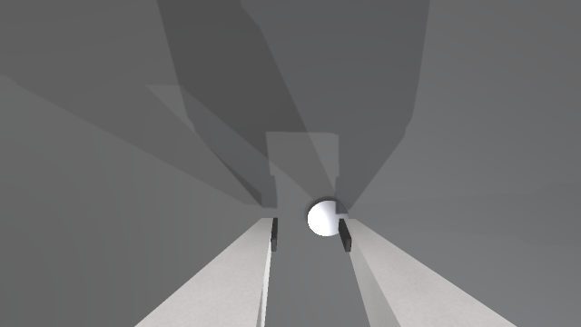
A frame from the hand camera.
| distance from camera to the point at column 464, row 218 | 128mm |
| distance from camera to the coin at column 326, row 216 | 126mm |
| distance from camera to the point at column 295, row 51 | 102mm |
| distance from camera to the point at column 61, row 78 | 106mm |
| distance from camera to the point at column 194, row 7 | 97mm |
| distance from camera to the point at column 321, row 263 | 138mm |
